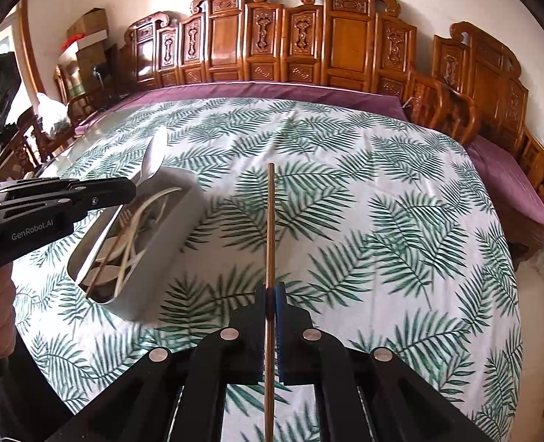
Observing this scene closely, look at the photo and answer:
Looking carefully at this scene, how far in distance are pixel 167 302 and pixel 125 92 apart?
196.3cm

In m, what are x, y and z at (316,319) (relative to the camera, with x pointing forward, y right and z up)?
(0.214, 0.046, -0.099)

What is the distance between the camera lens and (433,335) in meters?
0.18

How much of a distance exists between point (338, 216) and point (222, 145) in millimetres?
273

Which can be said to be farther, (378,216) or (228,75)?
(228,75)

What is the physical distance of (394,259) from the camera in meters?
0.25

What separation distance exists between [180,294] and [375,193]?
308 mm

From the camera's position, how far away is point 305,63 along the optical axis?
99.3 centimetres

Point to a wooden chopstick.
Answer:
(270, 225)

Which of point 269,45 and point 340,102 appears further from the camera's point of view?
point 269,45

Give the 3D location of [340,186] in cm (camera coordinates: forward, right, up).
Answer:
(34.0, 10.5, 5.4)

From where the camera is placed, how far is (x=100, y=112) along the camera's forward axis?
45.51 inches

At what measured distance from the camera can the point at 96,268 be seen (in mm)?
231

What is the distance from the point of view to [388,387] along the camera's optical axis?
48mm

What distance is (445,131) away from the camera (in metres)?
0.53

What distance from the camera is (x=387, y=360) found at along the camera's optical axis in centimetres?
6.1

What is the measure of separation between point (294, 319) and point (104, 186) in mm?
146

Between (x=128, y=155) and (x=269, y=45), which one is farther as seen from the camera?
(x=269, y=45)
